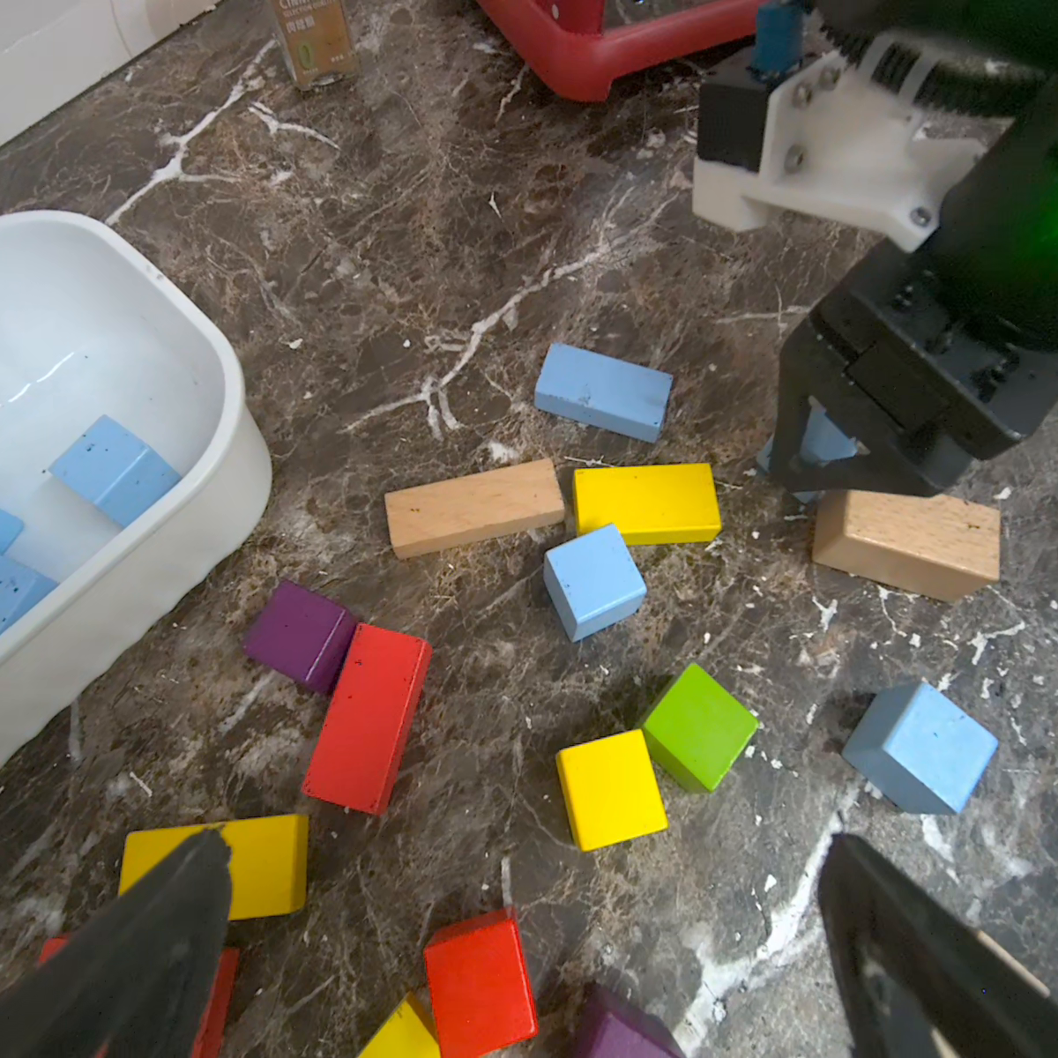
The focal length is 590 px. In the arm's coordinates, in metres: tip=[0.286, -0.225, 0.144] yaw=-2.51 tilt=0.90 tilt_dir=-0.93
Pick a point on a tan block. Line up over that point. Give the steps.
Tan block: pixel (904, 545)
Spot straight below the gripper: (532, 836)
Gap right in the picture ≈ 0.147 m
Gap up in the picture ≈ 0.094 m
Picture right, in the arm's axes = (cos(yaw), sin(yaw)) = (cos(-2.51), sin(-2.51)) = (-0.807, -0.590)
Picture up, in the arm's axes = (-sin(yaw), cos(yaw)) = (0.590, -0.807)
Move = gap right × picture right + gap up × picture up = 0.147 × (-0.807, -0.590) + 0.094 × (0.590, -0.807) = (-0.063, -0.163) m
Target = tip + move = (0.286, -0.225) + (-0.063, -0.163) = (0.223, -0.388) m
Distance to move = √((-0.063)² + (-0.163)²) = 0.175 m
Lined up before the move (within 0.02 m)? 0.175 ≥ 0.02, so no
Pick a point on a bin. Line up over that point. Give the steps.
Bin: pixel (197, 328)
Spot straight below the gripper: (532, 836)
Gap right in the picture ≈ -0.124 m
Gap up in the picture ≈ 0.165 m
Picture right, in the arm's axes = (cos(yaw), sin(yaw)) = (cos(-2.51), sin(-2.51)) = (-0.807, -0.590)
Picture up, in the arm's axes = (-sin(yaw), cos(yaw)) = (0.590, -0.807)
Move = gap right × picture right + gap up × picture up = -0.124 × (-0.807, -0.590) + 0.165 × (0.590, -0.807) = (0.197, -0.060) m
Target = tip + move = (0.286, -0.225) + (0.197, -0.060) = (0.483, -0.285) m
Distance to move = √(0.197² + (-0.060)²) = 0.206 m
Lined up before the move (within 0.02 m)? 0.206 ≥ 0.02, so no
